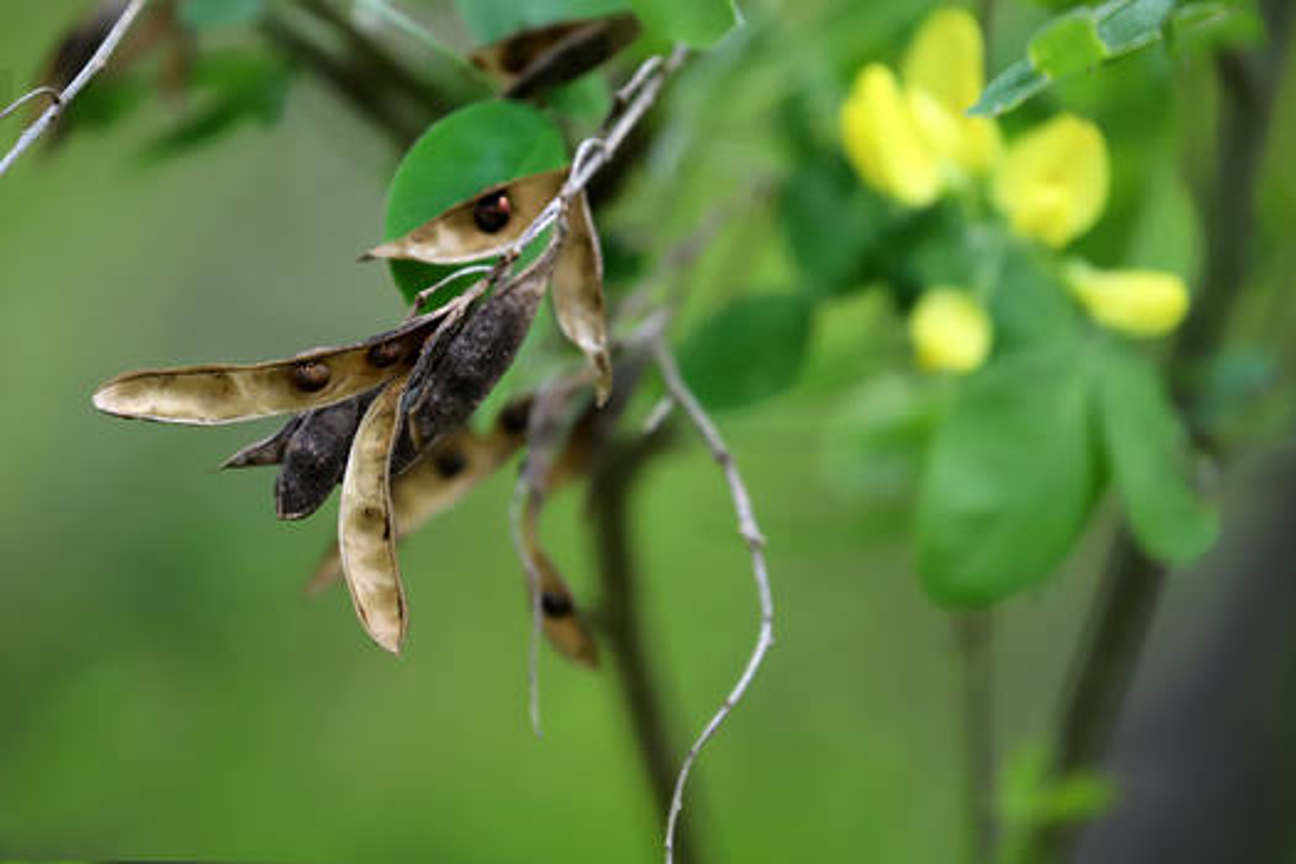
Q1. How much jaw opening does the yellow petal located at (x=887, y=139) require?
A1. 0.3 inches.

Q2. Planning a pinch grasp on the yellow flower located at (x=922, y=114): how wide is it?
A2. 0.6 inches.

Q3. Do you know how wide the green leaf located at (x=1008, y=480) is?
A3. 0.7 inches.

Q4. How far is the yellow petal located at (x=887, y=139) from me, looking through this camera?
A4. 7.5 inches.

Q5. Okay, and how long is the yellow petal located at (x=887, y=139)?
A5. 0.6 inches.

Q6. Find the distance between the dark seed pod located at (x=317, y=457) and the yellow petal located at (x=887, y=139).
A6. 2.9 inches.

